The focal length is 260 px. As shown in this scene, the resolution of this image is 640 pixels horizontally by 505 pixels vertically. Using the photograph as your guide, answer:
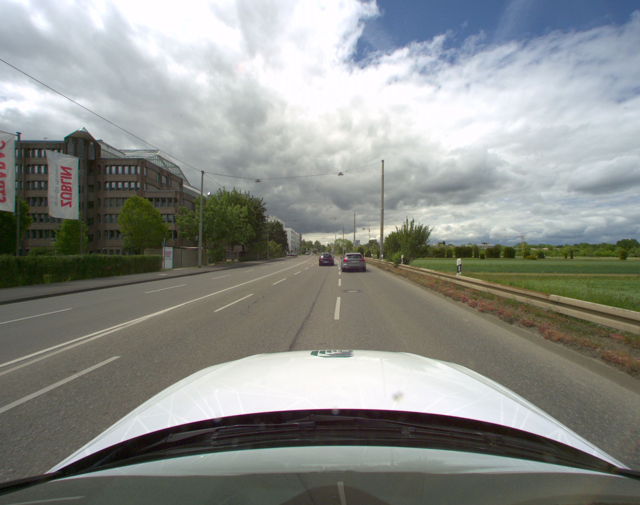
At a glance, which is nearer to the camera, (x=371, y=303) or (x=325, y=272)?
(x=371, y=303)

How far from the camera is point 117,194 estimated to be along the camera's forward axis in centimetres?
4951

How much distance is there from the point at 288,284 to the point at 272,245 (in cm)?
5535

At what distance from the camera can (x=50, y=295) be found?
34.8ft

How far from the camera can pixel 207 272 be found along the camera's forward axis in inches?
912

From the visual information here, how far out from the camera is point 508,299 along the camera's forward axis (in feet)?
18.8

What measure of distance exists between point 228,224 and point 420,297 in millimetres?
30593

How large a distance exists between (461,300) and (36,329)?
32.3 ft

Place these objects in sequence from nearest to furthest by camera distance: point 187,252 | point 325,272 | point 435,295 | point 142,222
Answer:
1. point 435,295
2. point 325,272
3. point 142,222
4. point 187,252

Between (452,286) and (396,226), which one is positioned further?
(396,226)

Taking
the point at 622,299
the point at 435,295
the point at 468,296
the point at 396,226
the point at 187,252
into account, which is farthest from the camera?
the point at 187,252

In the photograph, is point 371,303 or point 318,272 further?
point 318,272

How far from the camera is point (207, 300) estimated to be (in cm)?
858

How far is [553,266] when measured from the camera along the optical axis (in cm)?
4579

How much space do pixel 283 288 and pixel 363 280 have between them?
14.5 ft

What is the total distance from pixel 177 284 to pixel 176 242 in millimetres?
39437

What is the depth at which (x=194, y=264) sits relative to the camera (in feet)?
111

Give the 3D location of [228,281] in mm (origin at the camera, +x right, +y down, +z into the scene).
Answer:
(-5068, 1616, 14696)

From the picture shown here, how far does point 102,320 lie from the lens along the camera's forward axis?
635 centimetres

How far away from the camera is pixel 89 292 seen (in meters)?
11.7

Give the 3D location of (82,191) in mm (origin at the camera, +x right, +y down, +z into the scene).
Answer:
(-15225, -3900, 17218)

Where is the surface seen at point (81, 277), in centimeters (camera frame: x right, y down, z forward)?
(-1399, 143, 1582)

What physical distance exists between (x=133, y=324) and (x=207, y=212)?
2543 centimetres
